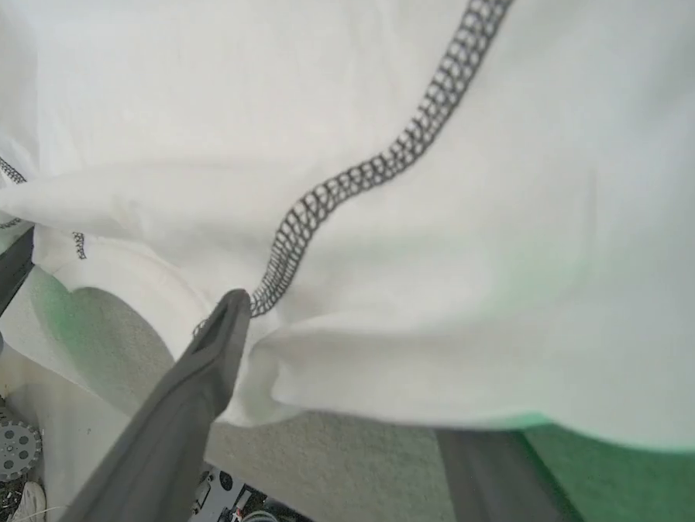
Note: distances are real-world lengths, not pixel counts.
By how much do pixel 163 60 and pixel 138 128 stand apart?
31mm

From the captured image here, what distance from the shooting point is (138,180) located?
0.128 meters

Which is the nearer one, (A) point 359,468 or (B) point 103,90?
(A) point 359,468

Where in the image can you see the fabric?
(527, 205)

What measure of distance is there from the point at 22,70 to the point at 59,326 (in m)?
0.154

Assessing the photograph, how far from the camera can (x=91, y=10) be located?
0.506ft

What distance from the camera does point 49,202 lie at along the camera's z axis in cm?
15.6

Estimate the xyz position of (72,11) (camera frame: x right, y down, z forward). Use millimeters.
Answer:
(-128, -117, 163)

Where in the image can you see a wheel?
[8,451]

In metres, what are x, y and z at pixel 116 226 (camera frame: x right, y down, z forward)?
(-0.089, -0.013, 0.142)

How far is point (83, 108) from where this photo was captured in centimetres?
16.9

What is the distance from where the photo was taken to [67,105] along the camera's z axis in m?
0.177

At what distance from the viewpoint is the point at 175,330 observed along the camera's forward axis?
14.1 cm

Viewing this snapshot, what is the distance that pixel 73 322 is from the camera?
0.707ft

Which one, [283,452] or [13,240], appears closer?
[283,452]

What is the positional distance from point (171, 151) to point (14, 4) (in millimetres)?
177

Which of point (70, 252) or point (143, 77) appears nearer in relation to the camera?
point (143, 77)

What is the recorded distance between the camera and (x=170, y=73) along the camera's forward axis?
0.129m

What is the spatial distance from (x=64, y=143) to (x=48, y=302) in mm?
107
